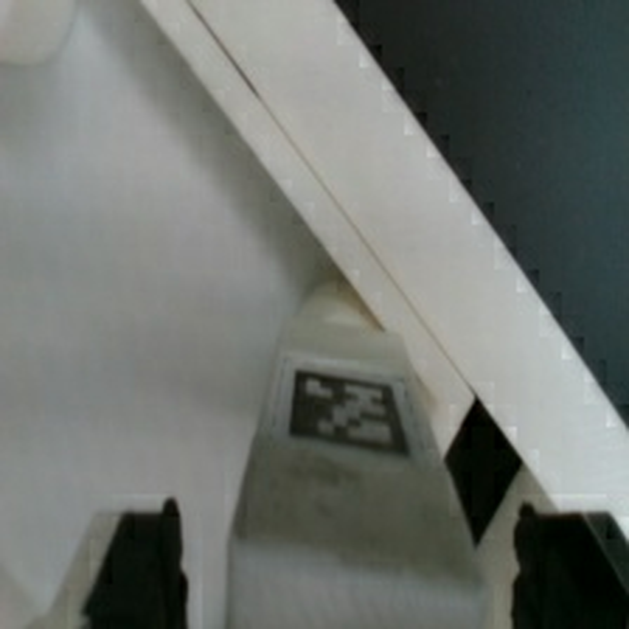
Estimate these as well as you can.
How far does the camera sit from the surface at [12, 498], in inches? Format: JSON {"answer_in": 5.9}
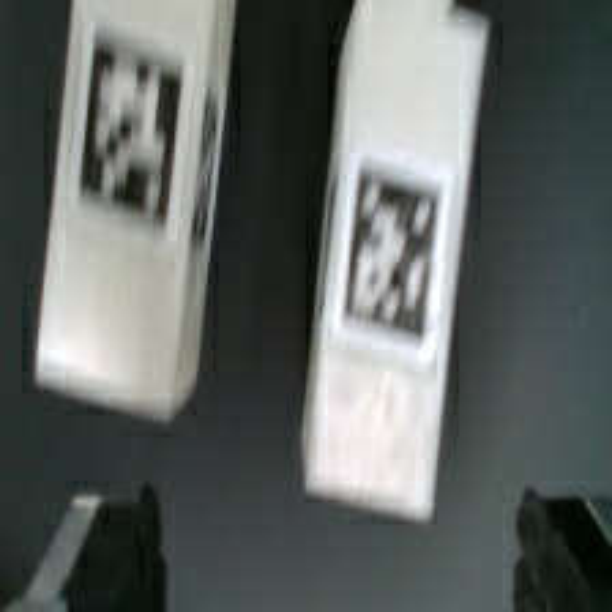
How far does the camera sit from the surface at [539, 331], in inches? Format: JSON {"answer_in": 5.4}
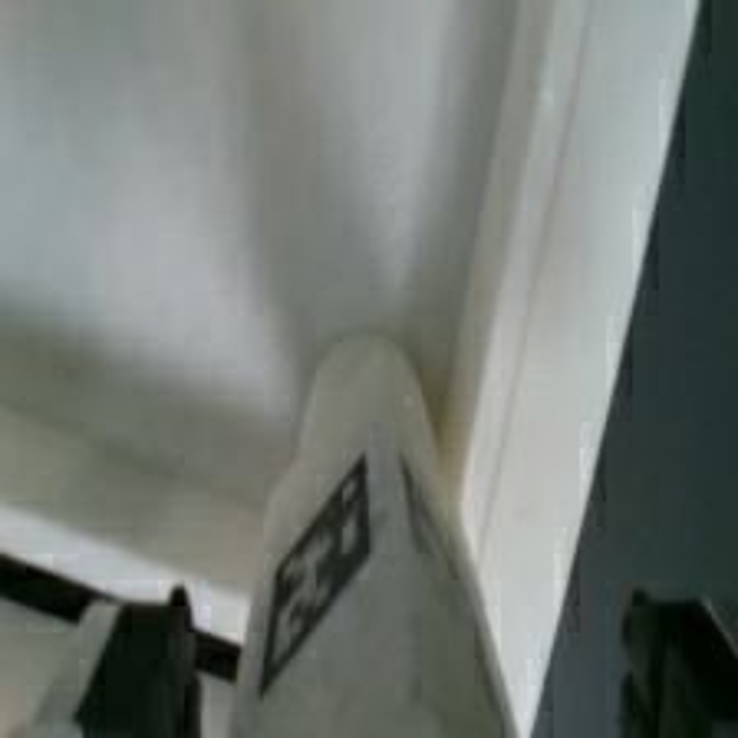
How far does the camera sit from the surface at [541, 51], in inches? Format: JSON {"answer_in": 4.1}
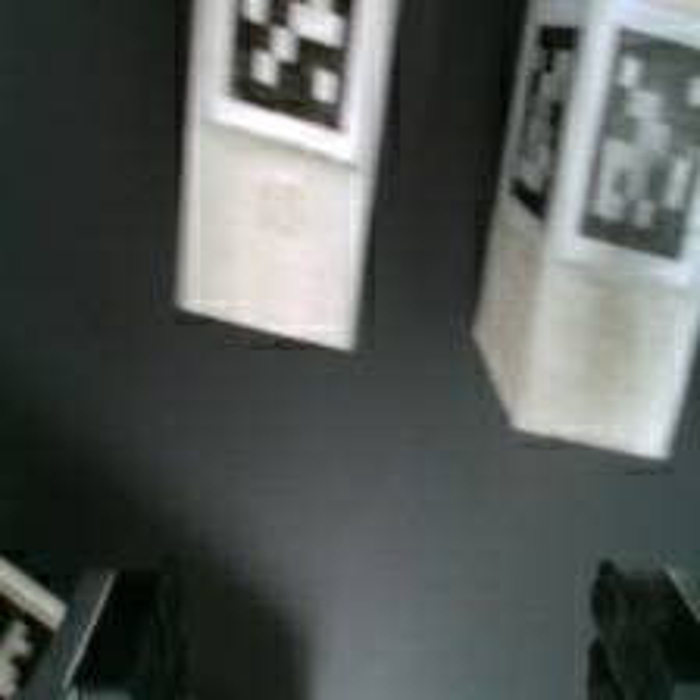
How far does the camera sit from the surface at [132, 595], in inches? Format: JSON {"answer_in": 2.9}
